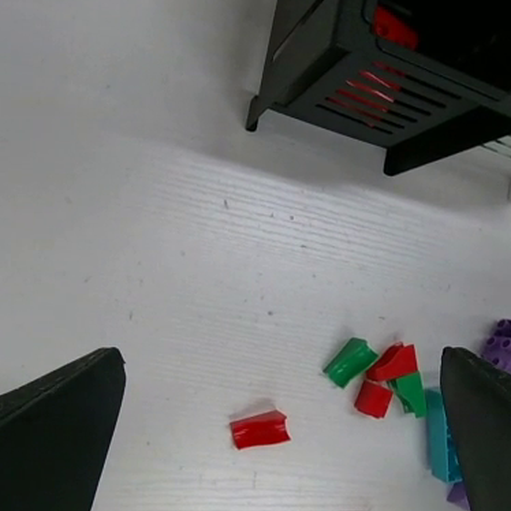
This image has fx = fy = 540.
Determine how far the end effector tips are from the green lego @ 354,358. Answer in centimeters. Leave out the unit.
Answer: 21.0
